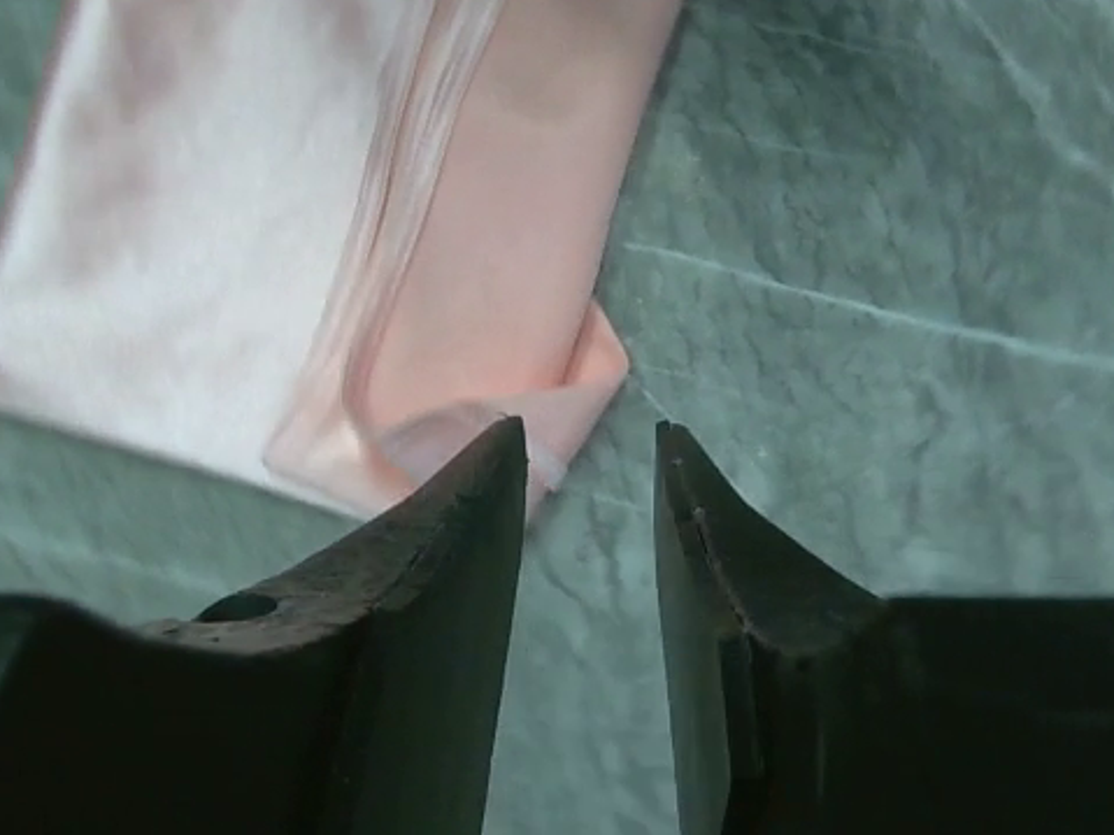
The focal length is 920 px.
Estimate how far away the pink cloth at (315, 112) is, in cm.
28.1
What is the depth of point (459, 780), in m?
0.08
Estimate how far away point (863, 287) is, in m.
0.27
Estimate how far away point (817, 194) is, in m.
0.27
